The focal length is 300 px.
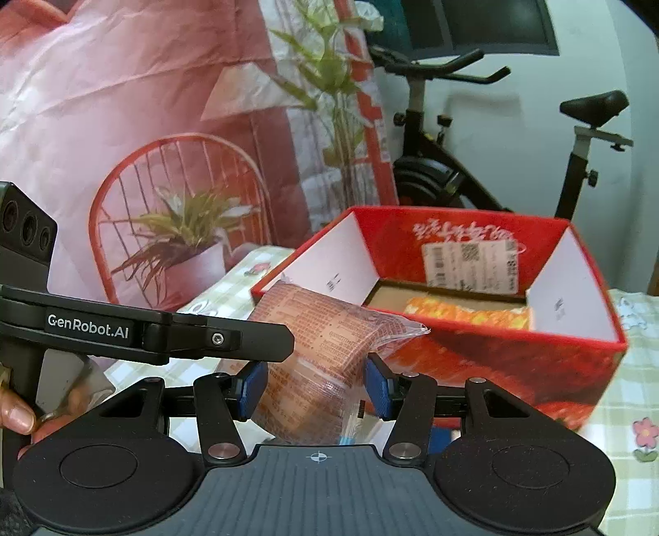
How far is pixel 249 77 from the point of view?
56.8 cm

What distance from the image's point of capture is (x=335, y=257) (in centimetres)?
37.9

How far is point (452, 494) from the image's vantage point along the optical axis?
0.131ft

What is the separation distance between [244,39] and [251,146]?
0.902 feet

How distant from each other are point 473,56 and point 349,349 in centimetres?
80.1

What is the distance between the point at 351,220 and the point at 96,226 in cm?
44.9

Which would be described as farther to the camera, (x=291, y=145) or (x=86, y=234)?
(x=291, y=145)

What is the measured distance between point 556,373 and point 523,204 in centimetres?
115.5

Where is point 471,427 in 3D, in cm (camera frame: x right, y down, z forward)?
(3.7, 3.3, 6.0)

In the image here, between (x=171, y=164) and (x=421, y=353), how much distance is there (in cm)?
55.4

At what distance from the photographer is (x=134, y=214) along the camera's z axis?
1.626 ft

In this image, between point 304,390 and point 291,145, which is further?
point 291,145

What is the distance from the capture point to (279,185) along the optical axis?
28.13 inches

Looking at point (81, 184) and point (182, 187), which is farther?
point (182, 187)

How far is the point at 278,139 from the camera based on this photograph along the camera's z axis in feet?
2.208

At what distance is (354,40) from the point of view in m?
0.718

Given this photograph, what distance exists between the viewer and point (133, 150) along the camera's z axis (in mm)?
457

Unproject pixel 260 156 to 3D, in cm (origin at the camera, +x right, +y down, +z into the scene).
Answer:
(-12.5, -30.1, 65.3)

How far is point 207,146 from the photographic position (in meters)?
0.559

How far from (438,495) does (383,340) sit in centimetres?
10.3

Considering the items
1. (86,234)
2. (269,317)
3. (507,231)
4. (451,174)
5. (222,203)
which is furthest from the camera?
(451,174)

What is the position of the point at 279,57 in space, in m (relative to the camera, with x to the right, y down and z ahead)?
(-0.087, -0.564, 0.596)

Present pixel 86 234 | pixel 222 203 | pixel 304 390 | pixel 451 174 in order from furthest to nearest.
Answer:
1. pixel 451 174
2. pixel 222 203
3. pixel 86 234
4. pixel 304 390
